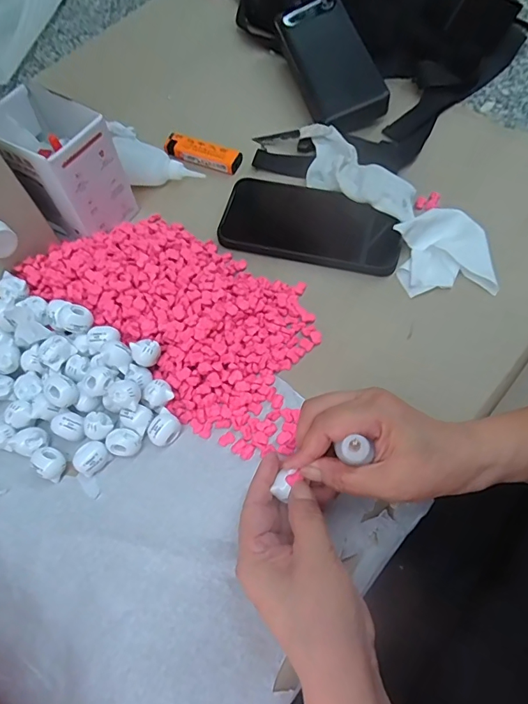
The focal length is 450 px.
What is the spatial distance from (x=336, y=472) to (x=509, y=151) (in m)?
0.39

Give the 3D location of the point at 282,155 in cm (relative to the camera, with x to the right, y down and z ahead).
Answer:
(1.8, -19.8, 47.5)

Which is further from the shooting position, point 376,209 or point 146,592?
point 376,209

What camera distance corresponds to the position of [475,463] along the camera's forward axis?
27.2 centimetres

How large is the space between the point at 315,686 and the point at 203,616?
0.09 metres

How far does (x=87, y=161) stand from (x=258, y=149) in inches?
6.92

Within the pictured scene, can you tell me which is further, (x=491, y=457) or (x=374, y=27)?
(x=374, y=27)

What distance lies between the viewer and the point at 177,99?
21.15 inches

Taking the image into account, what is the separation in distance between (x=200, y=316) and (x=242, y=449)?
0.357 feet

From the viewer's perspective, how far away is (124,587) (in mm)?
288

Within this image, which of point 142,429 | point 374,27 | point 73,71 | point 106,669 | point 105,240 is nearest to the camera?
point 106,669

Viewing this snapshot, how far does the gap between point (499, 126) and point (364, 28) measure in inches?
6.98

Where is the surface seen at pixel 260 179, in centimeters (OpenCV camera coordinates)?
(-0.4, -16.5, 44.8)

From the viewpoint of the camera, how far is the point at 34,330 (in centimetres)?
35.5

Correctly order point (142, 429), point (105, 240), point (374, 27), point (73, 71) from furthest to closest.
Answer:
point (73, 71), point (374, 27), point (105, 240), point (142, 429)

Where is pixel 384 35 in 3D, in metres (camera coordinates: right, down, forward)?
(0.127, -0.332, 0.505)

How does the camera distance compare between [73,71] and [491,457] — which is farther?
[73,71]

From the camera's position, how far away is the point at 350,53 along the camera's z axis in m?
0.49

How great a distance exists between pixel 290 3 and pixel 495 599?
620 millimetres

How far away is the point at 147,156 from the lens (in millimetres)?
457

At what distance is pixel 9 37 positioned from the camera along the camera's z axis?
0.59 metres

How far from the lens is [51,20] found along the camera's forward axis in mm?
623

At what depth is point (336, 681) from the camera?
219 mm
